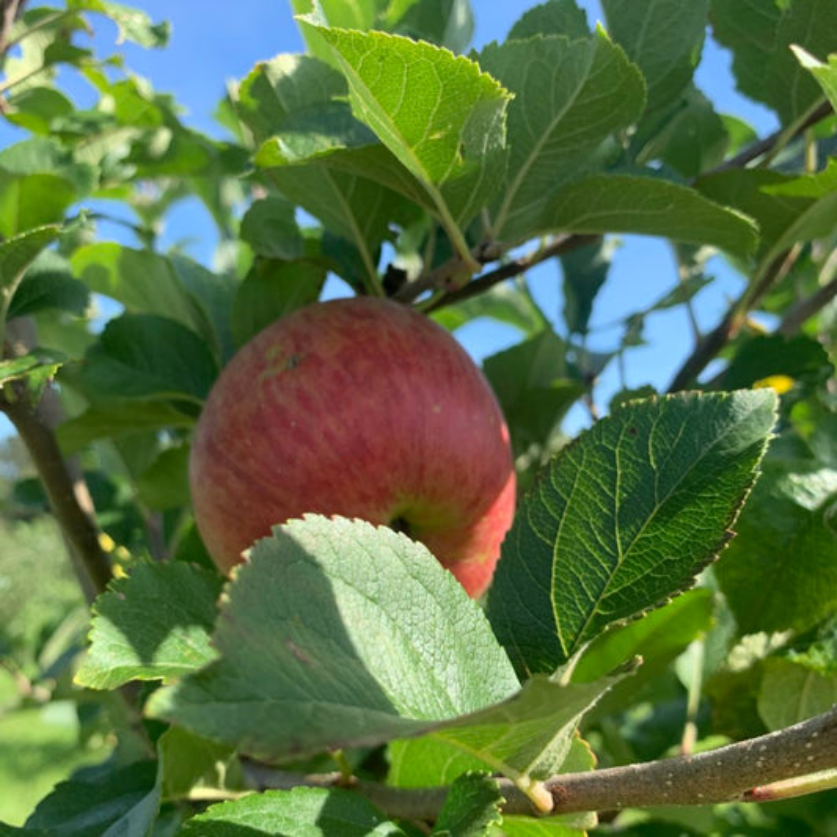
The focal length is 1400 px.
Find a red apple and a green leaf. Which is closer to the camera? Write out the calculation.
Red apple: at (357, 435), depth: about 32.5 cm
Green leaf: at (338, 644), depth: about 23.9 cm
Comparison: 23.9 < 32.5
Closer: green leaf
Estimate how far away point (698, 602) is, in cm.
33.6
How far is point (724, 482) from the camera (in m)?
0.27
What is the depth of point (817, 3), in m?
0.34
